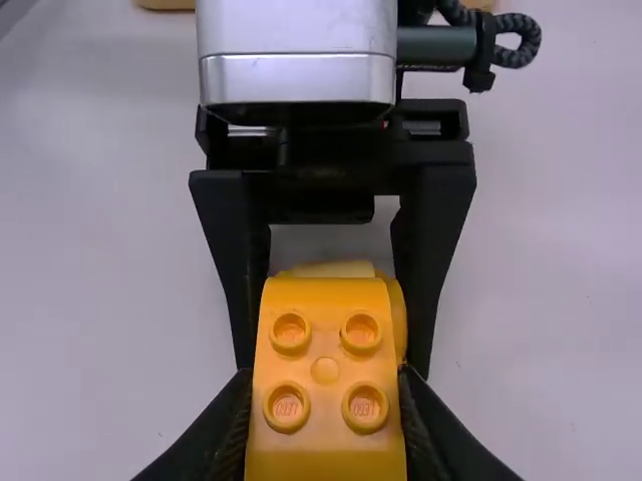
Prompt: Q: distance between the spot at pixel (x=249, y=192) and the spot at pixel (x=161, y=336)? Answer in millimeters. Leave out the unit.
Response: 84

Prompt: Which would the camera see as farther away: the spot at pixel (x=161, y=336) or the spot at pixel (x=576, y=149)?
Response: spot at pixel (x=576, y=149)

Prompt: How far does the camera sit from the spot at pixel (x=555, y=437)? Answer in millimeters. Leave out the unit.
Response: 154

Prompt: How far does the camera sit from the spot at pixel (x=582, y=309)? Answer in millimeters. Leave out the unit.
Response: 189

